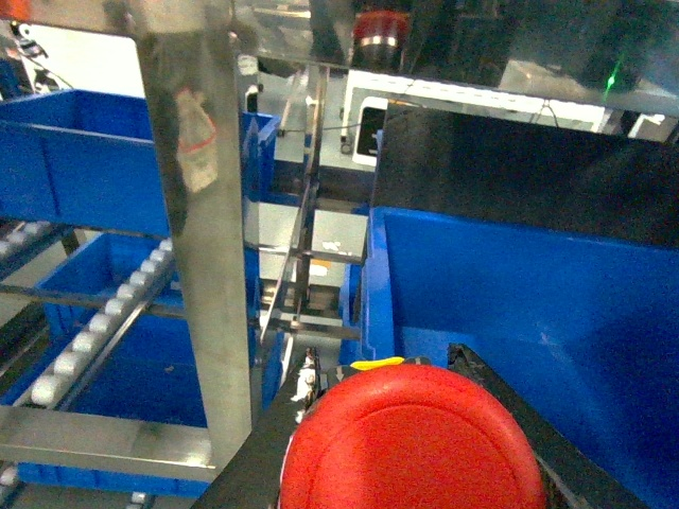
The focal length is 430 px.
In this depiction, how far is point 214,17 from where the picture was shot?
0.145 m

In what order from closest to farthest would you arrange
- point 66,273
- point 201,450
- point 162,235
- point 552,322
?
1. point 201,450
2. point 552,322
3. point 162,235
4. point 66,273

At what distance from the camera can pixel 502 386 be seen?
66 mm

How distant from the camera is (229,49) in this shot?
0.497 feet

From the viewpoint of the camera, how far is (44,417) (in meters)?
0.396

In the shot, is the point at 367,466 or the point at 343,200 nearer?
the point at 367,466

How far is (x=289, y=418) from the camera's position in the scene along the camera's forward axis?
0.065 m

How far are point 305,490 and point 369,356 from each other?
0.239 metres

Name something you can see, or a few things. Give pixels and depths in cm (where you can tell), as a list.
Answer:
- big blue bin (530, 308)
- red button (413, 445): 6.3 cm

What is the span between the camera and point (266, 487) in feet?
0.198

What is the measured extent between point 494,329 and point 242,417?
0.375m

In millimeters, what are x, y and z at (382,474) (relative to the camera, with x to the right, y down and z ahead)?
(5, 30, 62)

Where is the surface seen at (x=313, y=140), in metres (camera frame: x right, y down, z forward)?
(-0.073, -0.260, 0.896)

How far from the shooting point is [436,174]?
0.478 meters

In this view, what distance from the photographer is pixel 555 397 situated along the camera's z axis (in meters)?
0.511

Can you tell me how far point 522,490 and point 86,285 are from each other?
46.75 inches

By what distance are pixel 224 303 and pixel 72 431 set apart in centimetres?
26.8

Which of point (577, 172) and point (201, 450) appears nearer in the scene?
point (201, 450)
